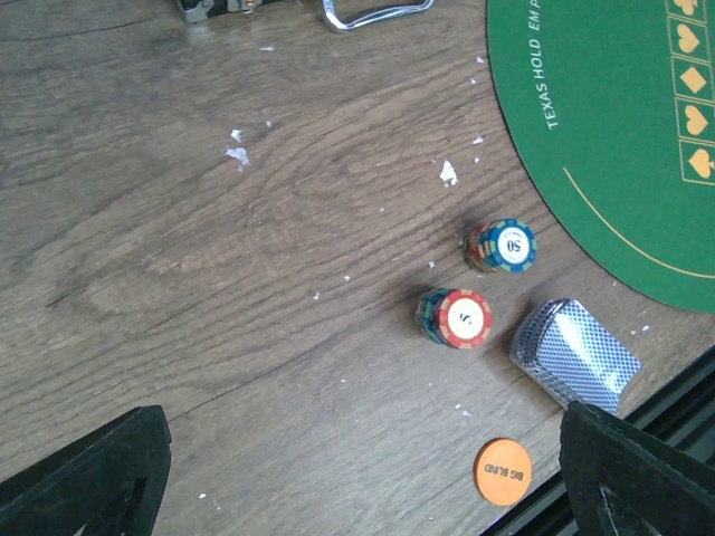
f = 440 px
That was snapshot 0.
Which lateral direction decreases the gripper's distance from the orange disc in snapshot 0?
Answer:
right
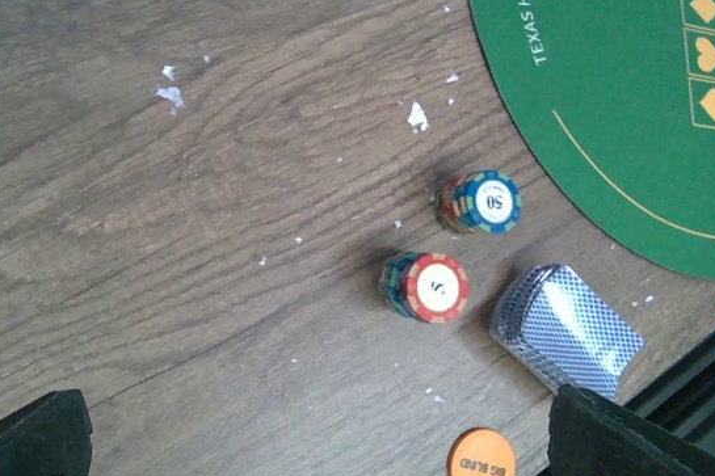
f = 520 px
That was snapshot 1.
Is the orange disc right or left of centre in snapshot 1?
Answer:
right
